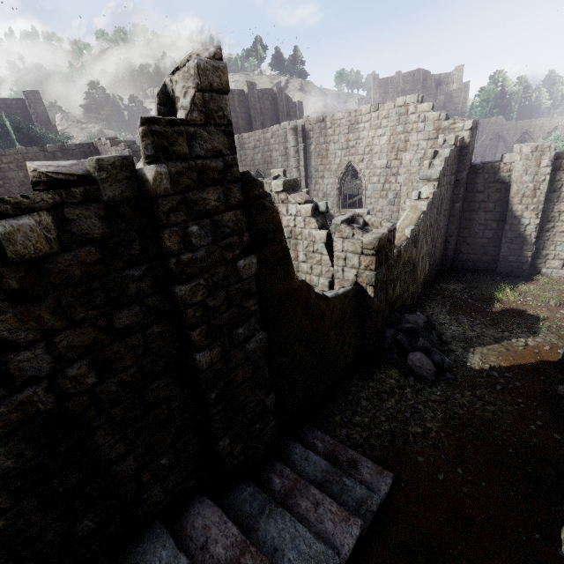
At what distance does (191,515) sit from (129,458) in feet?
5.65

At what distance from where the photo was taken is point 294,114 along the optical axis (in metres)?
32.8

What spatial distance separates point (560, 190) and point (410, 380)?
41.1 ft

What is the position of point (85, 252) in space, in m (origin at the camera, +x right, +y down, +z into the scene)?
(-2.13, -0.32, 3.06)

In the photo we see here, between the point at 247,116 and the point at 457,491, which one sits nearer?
the point at 457,491

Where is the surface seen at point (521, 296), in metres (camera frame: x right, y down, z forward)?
(10.70, 0.65, 12.62)

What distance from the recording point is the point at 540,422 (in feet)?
22.4

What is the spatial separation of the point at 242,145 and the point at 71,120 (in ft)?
241

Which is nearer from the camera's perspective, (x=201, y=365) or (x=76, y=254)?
(x=76, y=254)

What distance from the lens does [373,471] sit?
6035 millimetres

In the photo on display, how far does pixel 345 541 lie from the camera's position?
4.53 meters

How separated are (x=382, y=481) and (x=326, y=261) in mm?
5993

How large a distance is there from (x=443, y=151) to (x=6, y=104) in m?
51.1

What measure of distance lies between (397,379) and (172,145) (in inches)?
336

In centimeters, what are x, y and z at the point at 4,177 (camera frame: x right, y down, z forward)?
(-1591, -599, 1619)

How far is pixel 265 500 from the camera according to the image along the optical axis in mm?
4988

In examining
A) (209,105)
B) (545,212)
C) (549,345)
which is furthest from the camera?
(545,212)

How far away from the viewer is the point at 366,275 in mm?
8133

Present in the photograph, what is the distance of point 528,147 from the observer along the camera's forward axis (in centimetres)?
1280

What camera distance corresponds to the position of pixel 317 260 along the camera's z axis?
959 centimetres

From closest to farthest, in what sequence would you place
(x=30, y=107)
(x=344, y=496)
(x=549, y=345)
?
(x=344, y=496), (x=549, y=345), (x=30, y=107)

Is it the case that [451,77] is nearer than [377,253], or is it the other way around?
[377,253]

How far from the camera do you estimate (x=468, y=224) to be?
50.6ft
